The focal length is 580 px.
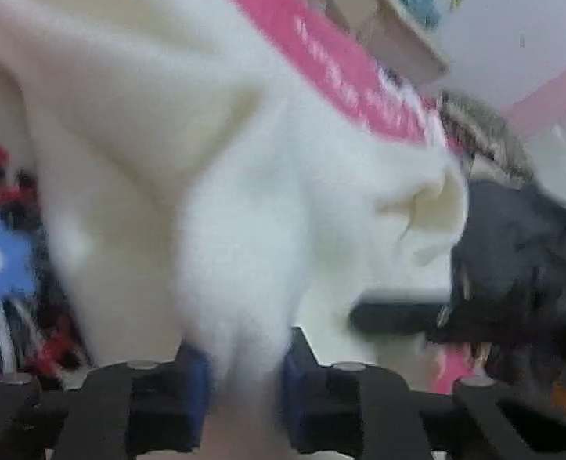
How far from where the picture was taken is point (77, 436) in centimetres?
7.7

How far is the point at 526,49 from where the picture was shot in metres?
1.55

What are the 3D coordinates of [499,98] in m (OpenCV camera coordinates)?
(0.633, -0.373, 1.584)

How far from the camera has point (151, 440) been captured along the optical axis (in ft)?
0.32

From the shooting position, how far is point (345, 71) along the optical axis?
720 millimetres

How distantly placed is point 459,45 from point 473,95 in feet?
0.54

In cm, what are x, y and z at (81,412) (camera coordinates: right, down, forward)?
(-3.1, 2.9, 8.5)

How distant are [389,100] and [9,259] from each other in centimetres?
74.5

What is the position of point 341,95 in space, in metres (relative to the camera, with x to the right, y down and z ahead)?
(0.067, -0.150, 0.646)

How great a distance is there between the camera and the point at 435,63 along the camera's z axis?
64.10 inches

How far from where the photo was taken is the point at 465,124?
1211 mm

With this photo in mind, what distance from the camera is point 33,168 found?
0.642ft

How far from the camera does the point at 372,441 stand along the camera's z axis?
0.08 m

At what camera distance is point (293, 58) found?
57.8 centimetres

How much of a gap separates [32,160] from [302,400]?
143 millimetres
